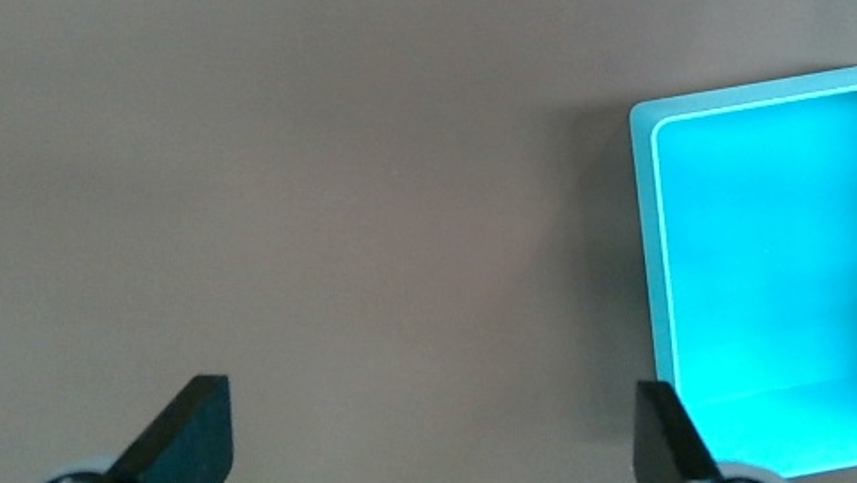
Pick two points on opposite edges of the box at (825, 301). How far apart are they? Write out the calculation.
Physical size ≈ 32.7 cm
Endpoints: (802, 75), (842, 467)
Size in pixels = √((842 - 802)² + (467 - 75)²) = 394 px
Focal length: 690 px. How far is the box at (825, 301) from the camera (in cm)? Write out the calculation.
Distance = focal length · physical size / size in pixels = 690 · 32.7 / 394 = 57.3 cm
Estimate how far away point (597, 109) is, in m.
0.583
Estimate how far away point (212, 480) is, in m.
0.141
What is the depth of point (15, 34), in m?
0.542
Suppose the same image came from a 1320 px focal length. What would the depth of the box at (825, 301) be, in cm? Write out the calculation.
Distance = focal length · physical size / size in pixels = 1320 · 32.7 / 394 = 109.6 cm
